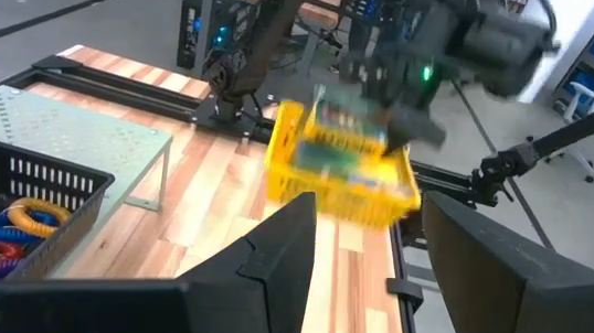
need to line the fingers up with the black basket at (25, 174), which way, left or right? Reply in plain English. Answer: To center on the black basket at (25, 174), the arm must translate left.
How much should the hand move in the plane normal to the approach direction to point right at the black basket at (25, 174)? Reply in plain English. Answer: The sideways and vertical offset from the gripper's axis to the black basket at (25, 174) is 0.297m left and 0.080m down.
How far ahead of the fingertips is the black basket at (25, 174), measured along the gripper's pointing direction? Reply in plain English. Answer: In the pointing direction, the distance still to close between the jaws and the black basket at (25, 174) is 0.195m.
